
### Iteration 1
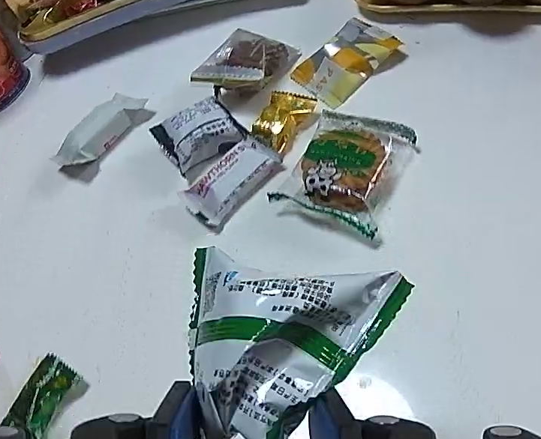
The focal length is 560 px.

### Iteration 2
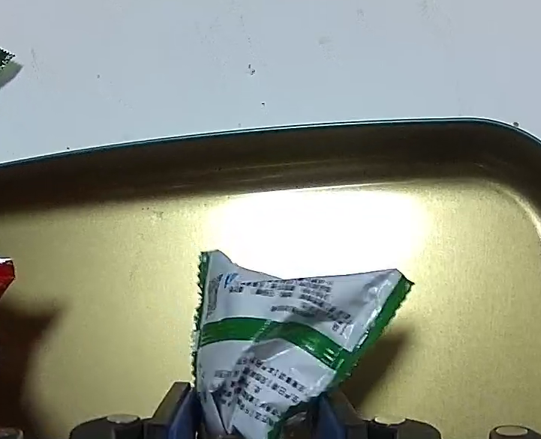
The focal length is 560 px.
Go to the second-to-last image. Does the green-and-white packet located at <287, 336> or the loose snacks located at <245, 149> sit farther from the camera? The loose snacks

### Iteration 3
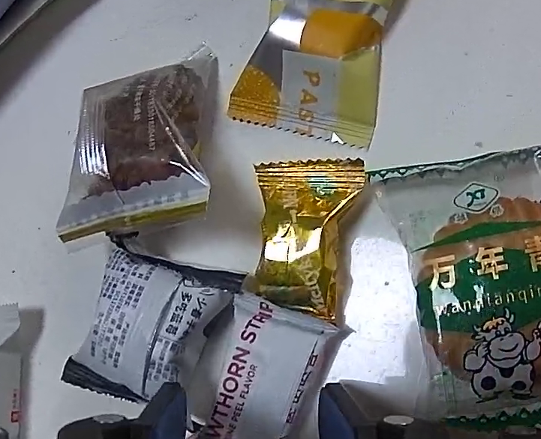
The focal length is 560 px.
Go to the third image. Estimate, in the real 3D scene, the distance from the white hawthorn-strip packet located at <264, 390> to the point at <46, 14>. 8.3in

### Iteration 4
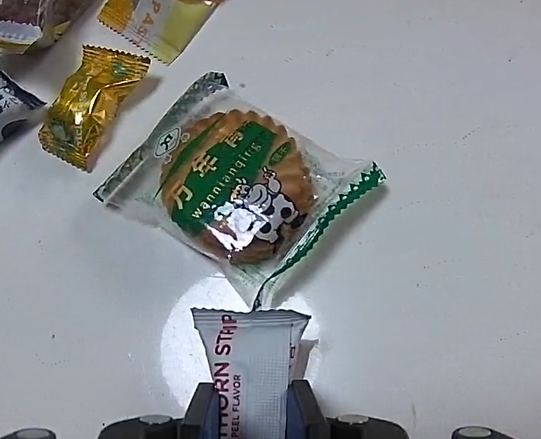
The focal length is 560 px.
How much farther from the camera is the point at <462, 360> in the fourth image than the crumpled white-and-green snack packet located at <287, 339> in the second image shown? 1.7in
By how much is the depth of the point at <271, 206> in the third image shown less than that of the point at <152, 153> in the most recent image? 1.4in
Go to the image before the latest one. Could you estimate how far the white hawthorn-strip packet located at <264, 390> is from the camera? 6.3in
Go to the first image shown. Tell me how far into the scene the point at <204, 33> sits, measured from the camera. 18.8in
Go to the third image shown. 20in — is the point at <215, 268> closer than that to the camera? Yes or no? Yes
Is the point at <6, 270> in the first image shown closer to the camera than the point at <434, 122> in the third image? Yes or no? No
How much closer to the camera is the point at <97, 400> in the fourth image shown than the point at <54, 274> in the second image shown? 1.2in
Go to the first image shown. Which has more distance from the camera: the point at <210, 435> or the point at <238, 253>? The point at <238, 253>
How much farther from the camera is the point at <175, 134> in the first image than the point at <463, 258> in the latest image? 7.2in
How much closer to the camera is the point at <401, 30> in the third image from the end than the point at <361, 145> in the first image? 3.6in
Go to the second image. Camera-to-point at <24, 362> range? 8.2in
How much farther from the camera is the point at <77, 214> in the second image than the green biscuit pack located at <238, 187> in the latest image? 1.6in
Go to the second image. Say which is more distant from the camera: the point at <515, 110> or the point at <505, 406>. The point at <515, 110>
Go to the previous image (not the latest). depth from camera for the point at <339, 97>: 7.1in
